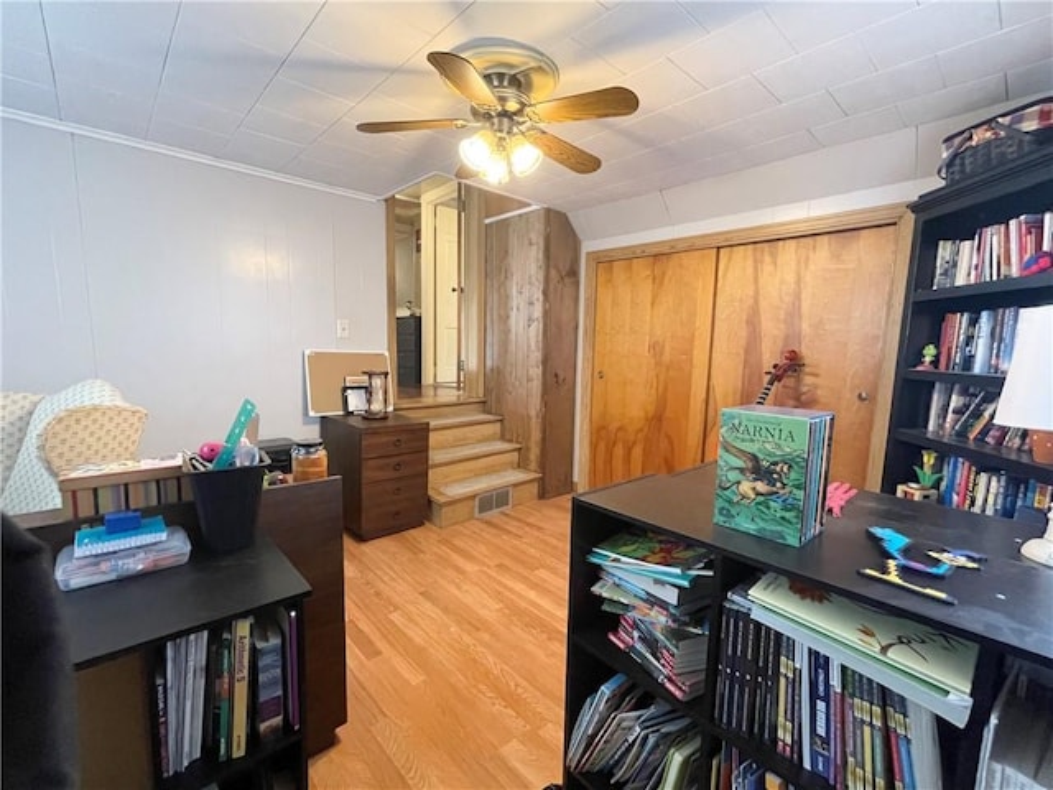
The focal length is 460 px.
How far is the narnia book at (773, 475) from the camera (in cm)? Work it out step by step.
Opposite edges: (778, 406), (778, 543)
Physical size ≈ 25.1 cm
Size in the image = 543 − 406 = 137 px
Depth = focal length × physical size / size in the image = 460 × 25.1 / 137 = 84.3 cm
